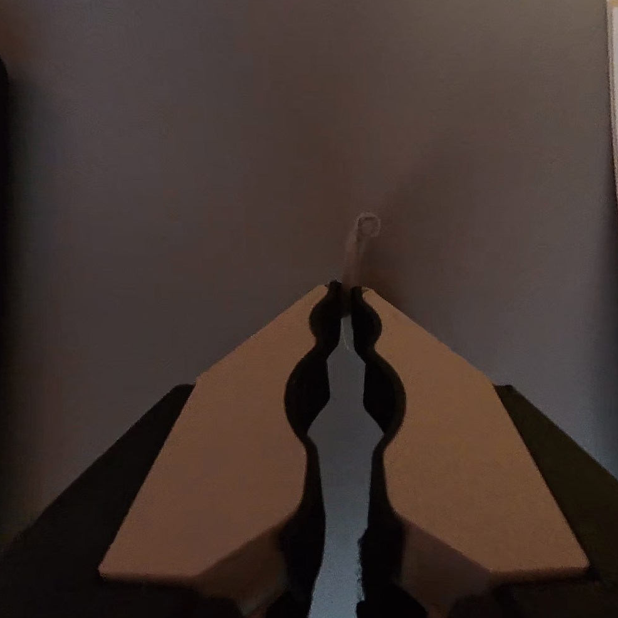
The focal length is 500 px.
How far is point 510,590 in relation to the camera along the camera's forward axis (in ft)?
0.193

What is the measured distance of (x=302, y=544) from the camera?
7.1 cm

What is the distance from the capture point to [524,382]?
15.8cm

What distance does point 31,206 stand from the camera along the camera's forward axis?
185 mm

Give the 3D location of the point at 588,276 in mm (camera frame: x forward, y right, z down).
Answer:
(158, 92, -10)

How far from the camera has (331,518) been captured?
16.3 centimetres

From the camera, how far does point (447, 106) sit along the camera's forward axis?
16.9 centimetres

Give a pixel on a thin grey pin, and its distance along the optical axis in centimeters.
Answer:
(357, 252), 16.7 centimeters

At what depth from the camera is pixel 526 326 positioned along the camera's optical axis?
160 millimetres

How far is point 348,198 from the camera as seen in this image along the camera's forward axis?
171 millimetres
